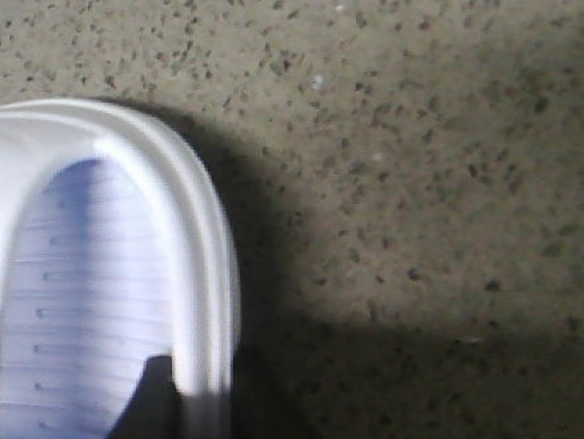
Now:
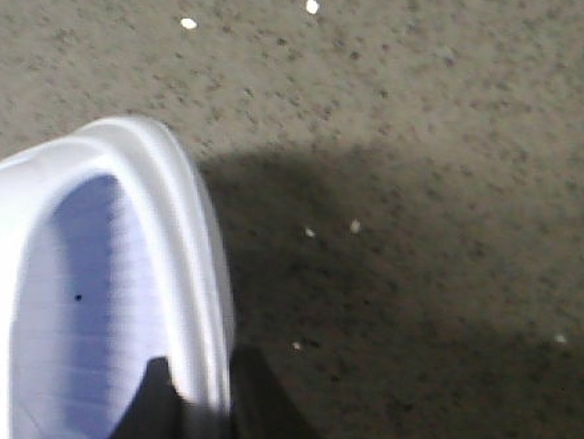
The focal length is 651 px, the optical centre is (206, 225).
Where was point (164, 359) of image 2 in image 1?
moved
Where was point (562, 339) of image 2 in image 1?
[381, 161]
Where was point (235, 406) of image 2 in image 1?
on the gripper
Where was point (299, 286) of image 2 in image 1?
hidden
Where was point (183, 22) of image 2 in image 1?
out of view
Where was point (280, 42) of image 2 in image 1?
out of view
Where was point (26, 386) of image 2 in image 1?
moved
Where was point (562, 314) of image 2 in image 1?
[381, 129]
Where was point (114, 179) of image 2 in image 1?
moved
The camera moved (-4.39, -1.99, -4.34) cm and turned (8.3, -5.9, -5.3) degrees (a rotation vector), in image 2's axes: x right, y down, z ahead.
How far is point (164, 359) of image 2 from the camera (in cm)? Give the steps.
Match in image 1: it moved, so can't triangulate
Estimated depth ~ 11.2 cm
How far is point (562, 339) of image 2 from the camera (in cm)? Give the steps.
Match in image 1: (381, 161)
Lens distortion: small
With the camera's turn undone = (381, 161) rotated by (-8.3, 5.9, 5.3) degrees = (456, 275)
Disparity in x = 456 - 562 = -106 px
Pixels from centre = 456 - 206 = 250 px
Depth = (focal length * move right - pixels from centre * move ahead) / disparity = (651 * (-4.39) - 250 * (-4.34)) / (-106) = (-2857.89 - (-1085)) / (-106) = -1772.89 / (-106) = 16.7 cm
